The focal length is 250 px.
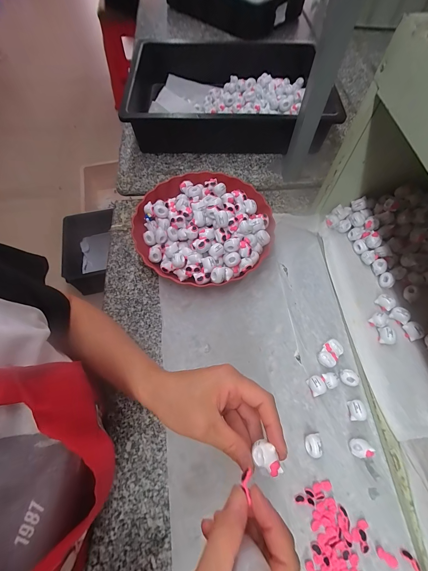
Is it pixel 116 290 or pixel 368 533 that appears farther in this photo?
pixel 116 290

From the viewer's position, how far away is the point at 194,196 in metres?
0.461

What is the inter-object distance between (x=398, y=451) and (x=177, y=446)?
28.5cm

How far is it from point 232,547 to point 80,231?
1459 mm

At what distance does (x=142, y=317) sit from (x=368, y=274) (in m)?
0.390

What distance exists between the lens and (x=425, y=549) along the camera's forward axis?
281 millimetres

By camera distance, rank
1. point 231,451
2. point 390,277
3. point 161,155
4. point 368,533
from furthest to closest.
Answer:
point 161,155, point 390,277, point 368,533, point 231,451

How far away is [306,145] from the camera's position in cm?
48.4

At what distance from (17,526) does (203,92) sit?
2.722 feet

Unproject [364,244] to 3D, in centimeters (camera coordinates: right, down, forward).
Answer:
(26.1, -7.1, 43.3)

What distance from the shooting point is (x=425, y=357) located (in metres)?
0.371

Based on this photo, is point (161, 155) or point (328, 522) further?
point (161, 155)

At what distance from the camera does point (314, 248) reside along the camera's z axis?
18.68 inches

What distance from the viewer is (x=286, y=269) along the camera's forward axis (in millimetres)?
452

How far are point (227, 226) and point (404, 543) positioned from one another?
18.22 inches

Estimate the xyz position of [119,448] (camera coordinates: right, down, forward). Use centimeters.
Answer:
(-12.7, 21.8, 33.5)

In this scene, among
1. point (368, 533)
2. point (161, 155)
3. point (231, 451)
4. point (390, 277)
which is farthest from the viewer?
point (161, 155)

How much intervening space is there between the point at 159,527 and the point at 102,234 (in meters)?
1.296

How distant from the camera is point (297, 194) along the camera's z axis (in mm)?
542

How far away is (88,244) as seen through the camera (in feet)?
4.402

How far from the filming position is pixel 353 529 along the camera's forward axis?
295mm

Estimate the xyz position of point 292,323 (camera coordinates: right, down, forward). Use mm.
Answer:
(128, 61, 408)

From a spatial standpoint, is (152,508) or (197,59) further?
(197,59)
